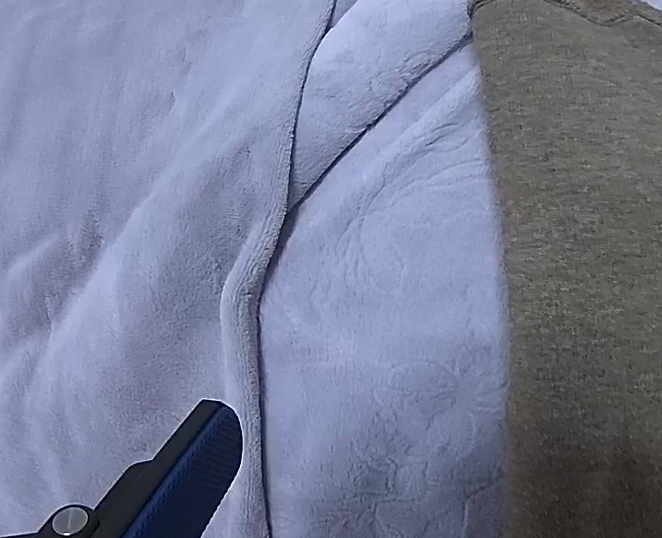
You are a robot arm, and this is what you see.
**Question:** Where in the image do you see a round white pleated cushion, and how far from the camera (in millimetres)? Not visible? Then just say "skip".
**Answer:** skip

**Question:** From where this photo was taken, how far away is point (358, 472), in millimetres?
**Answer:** 225 millimetres

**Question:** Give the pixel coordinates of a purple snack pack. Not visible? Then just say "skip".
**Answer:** skip

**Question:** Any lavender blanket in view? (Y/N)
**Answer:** Y

